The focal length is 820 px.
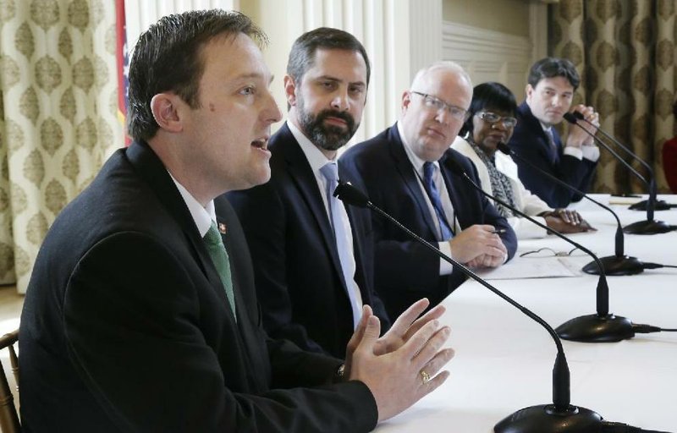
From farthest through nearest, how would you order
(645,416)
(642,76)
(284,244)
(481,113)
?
(642,76) → (481,113) → (284,244) → (645,416)

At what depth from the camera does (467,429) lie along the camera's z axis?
1.10 m

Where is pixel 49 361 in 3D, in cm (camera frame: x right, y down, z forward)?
(-38, 19, 107)

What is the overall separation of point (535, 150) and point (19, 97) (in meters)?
2.74

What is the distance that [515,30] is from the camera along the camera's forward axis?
5.73 meters

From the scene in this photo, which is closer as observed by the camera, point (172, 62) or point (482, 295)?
point (172, 62)

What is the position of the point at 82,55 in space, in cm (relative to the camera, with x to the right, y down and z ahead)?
(-145, -91, 468)

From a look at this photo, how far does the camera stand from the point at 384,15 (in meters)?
3.42

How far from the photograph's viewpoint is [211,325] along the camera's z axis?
3.55 ft

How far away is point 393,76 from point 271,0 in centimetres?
60

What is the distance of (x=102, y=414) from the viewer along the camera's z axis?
3.43 feet

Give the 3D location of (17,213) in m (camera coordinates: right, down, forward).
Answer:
(-1.77, -0.02, 4.55)

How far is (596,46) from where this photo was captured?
573cm

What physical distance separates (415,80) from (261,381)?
1650mm

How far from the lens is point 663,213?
335 centimetres

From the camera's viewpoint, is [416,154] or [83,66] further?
[83,66]

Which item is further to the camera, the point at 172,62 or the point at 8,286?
the point at 8,286

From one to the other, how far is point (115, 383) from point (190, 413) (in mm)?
94

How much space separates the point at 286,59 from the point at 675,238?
1.67 metres

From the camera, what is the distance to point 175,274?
1003 millimetres

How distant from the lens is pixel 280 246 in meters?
1.83

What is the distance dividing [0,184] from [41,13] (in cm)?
98

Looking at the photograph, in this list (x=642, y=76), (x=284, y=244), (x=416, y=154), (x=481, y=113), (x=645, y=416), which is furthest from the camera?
(x=642, y=76)
